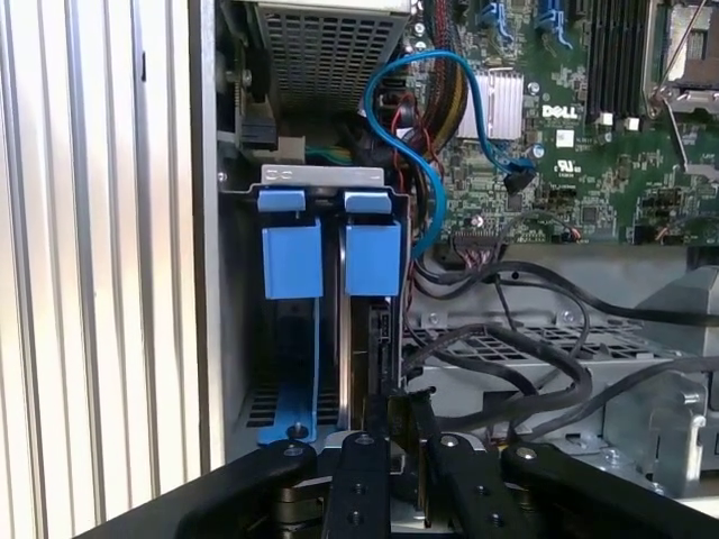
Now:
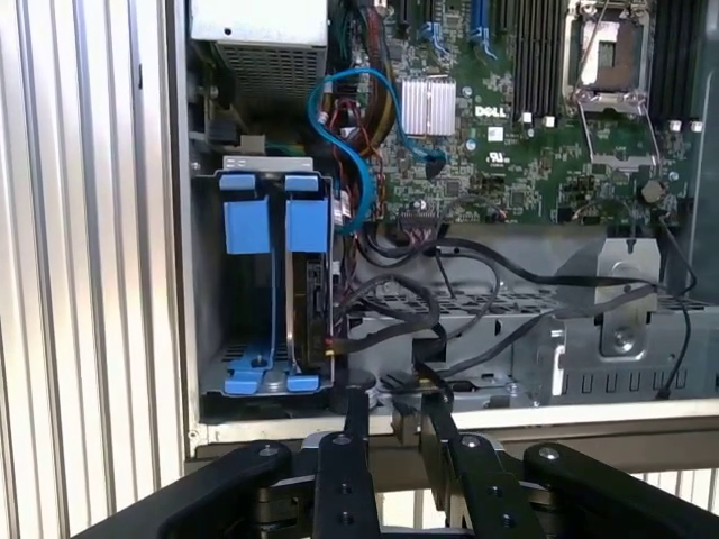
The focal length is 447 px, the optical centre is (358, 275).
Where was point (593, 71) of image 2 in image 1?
[681, 64]
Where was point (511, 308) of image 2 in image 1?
[596, 350]
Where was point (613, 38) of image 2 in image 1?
[705, 26]
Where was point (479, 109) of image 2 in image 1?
[546, 109]
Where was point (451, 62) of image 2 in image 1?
[515, 52]
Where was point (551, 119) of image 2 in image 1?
[634, 121]
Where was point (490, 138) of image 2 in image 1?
[559, 143]
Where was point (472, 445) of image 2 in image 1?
on the gripper
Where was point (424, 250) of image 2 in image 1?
[483, 277]
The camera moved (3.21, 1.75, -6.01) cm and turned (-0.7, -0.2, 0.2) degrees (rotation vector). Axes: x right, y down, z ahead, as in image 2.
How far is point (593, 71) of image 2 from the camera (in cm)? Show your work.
Match in image 1: (681, 64)
Lens distortion: small
Corrected for the turn = (681, 64) rotated by (0.7, 0.2, -0.2) degrees = (685, 56)
Shift in x = 685 - 593 = 92 px
Pixels from centre = 685 - 358 = 327 px
Depth = (focal length × move right - pixels from centre × move ahead) / shift = (447 × 3.21 - 327 × (-6.01)) / 92 = (1434.87 - (-1965.27)) / 92 = 3400.14 / 92 = 37.0 cm
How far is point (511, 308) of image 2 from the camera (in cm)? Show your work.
Match in image 1: (596, 350)
Lens distortion: small
Corrected for the turn = (596, 350) rotated by (0.7, 0.2, -0.2) degrees = (598, 344)
Shift in x = 598 - 511 = 87 px
Pixels from centre = 598 - 358 = 240 px
Depth = (focal length × move right - pixels from centre × move ahead) / shift = (447 × 3.21 - 240 × (-6.01)) / 87 = (1434.87 - (-1442.4)) / 87 = 2877.27 / 87 = 33.1 cm
